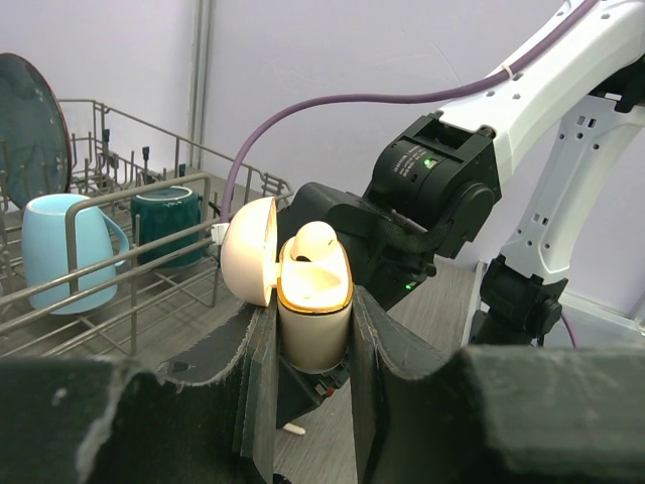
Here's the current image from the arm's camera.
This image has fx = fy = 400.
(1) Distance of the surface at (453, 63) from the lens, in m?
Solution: Estimated at 0.700 m.
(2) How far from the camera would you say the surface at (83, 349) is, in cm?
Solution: It's 40.8 cm away.
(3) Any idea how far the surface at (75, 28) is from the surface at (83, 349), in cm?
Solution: That's roughly 55.0 cm.
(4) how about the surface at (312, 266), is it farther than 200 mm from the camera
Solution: No
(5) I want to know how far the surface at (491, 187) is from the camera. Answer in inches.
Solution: About 10.8 in.
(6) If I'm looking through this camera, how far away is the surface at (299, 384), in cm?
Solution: It's roughly 32.1 cm from the lens.
